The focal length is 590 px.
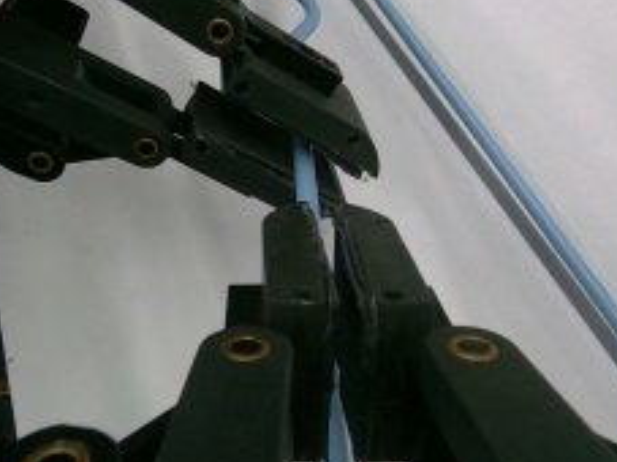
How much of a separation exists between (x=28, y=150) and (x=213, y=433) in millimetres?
88

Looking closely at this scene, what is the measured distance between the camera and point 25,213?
19.6 centimetres

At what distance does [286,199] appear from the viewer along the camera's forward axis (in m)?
0.12

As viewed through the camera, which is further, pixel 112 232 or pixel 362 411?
pixel 112 232

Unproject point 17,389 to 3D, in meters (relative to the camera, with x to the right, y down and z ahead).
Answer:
(-0.087, 0.047, 0.171)

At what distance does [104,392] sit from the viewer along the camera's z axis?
0.17 metres

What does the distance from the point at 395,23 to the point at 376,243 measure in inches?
5.15

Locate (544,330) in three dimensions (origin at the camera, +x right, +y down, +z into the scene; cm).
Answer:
(6.0, 2.5, 15.5)

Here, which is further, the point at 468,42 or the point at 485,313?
the point at 468,42

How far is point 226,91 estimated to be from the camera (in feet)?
0.38

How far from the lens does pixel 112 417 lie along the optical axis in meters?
0.16

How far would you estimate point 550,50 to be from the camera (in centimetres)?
18.7

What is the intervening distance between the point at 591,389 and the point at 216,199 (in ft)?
0.38

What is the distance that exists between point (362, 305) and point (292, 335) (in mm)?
10

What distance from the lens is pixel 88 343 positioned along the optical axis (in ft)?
0.57

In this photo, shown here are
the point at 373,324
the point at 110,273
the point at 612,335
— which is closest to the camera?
the point at 373,324

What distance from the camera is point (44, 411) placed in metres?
0.17
